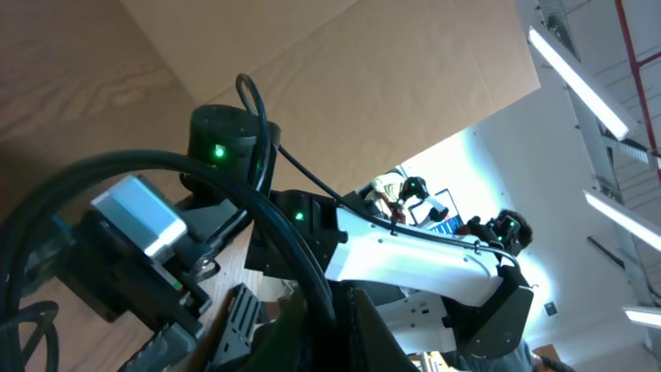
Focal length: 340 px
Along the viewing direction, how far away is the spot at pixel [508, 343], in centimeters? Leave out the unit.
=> 33.4
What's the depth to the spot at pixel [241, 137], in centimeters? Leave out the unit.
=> 24.1
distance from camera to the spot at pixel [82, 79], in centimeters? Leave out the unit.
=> 55.4
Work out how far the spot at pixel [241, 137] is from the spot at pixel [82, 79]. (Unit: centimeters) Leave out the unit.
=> 49.4
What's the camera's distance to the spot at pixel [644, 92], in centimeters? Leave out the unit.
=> 258.8
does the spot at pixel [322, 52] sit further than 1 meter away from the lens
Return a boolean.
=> False
